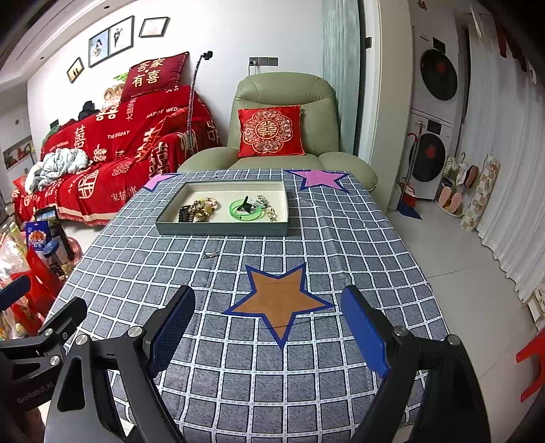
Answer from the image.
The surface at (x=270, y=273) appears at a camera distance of 13.8 inches.
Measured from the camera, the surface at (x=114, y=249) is 15.6 inches away.
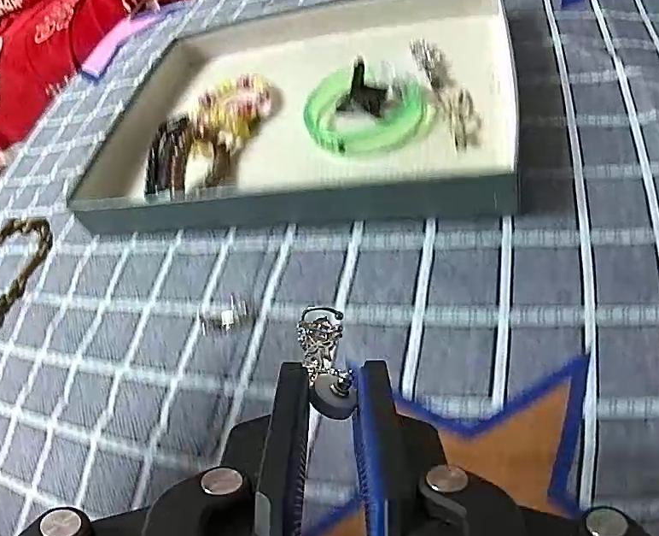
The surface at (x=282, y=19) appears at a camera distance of 15.9 inches.
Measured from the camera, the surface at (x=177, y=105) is 16.6 inches away.
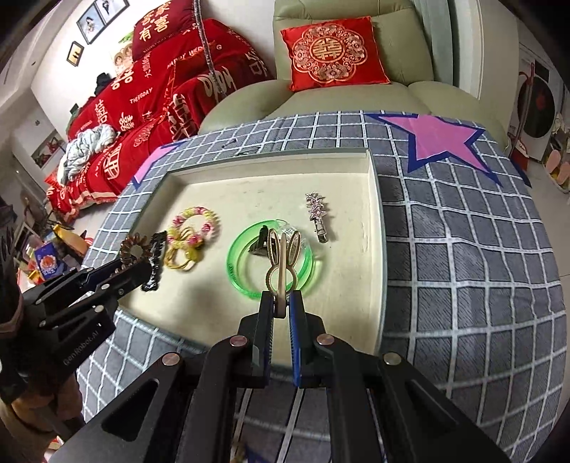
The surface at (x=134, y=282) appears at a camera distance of 5.7 inches.
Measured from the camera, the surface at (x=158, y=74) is 40.8 inches away.
